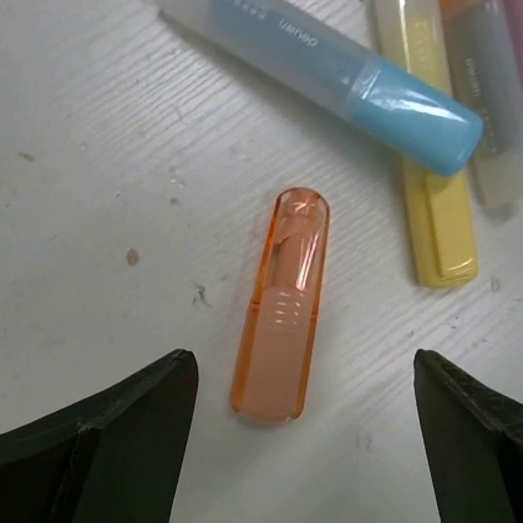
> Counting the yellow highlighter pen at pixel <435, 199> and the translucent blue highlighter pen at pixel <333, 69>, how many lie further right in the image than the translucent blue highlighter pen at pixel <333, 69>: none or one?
one
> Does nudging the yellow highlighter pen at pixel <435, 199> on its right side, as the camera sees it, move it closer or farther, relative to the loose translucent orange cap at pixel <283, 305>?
closer
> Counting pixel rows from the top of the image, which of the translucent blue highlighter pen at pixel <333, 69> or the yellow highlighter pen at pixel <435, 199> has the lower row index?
the translucent blue highlighter pen
